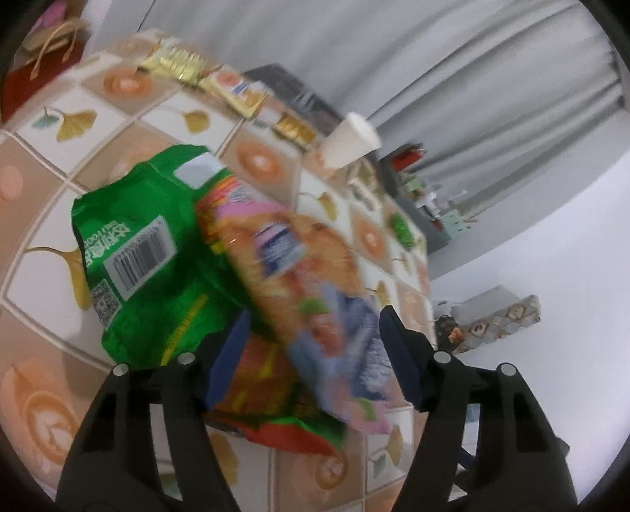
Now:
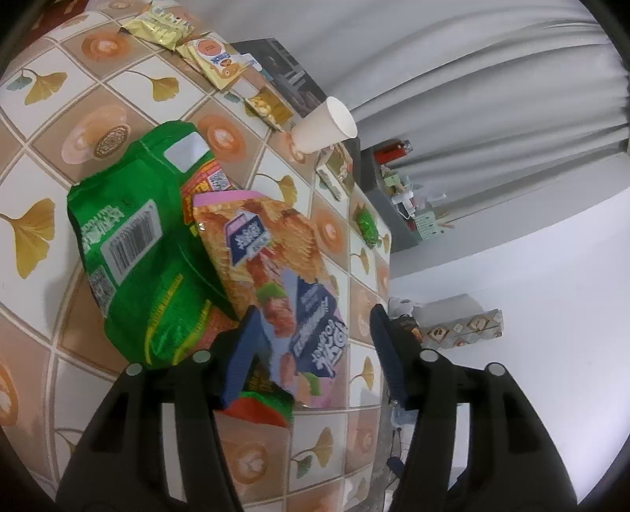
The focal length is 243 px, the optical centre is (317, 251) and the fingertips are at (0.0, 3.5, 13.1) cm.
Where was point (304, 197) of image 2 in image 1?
[343, 211]
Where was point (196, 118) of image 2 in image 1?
[233, 146]
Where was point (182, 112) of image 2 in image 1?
[219, 142]
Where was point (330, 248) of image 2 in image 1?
[374, 255]
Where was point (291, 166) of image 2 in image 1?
[326, 182]
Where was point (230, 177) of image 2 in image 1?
[275, 199]
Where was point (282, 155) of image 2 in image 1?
[316, 173]
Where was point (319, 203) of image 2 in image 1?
[357, 214]
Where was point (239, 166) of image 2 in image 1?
[282, 188]
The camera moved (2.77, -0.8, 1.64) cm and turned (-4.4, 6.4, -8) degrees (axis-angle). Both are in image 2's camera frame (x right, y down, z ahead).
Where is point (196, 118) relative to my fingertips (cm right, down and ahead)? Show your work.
In image 1: (233, 146)
Lens distortion: too large to triangulate
Depth by eye ≈ 21.0 cm
Right of the camera ≈ -13.1 cm
Down from the camera ≈ -14.4 cm
From the fingertips = (right, down, depth) − fingertips = (-13.1, -14.4, 21.0) − (0.0, 3.5, 13.1) = (-13.1, -17.9, 7.9) cm
Between the fingers? no
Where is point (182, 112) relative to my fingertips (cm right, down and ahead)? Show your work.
In image 1: (219, 142)
Lens distortion: too large to triangulate
Depth by eye ≈ 19.5 cm
Right of the camera ≈ -14.2 cm
Down from the camera ≈ -14.6 cm
From the fingertips = (right, down, depth) − fingertips = (-14.2, -14.6, 19.5) − (0.0, 3.5, 13.1) = (-14.2, -18.1, 6.4) cm
Between the fingers? no
